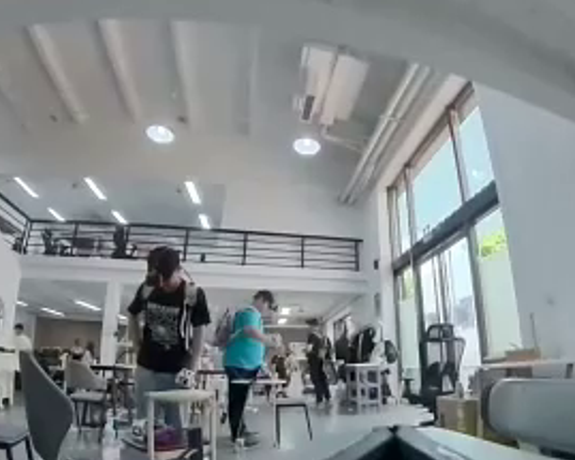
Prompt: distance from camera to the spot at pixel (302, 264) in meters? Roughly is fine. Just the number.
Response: 6.8

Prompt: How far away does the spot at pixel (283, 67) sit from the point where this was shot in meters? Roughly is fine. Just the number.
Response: 5.7

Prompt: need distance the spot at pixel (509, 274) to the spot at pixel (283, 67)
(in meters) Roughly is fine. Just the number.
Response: 5.1

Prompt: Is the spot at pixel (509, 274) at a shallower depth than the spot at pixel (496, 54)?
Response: no

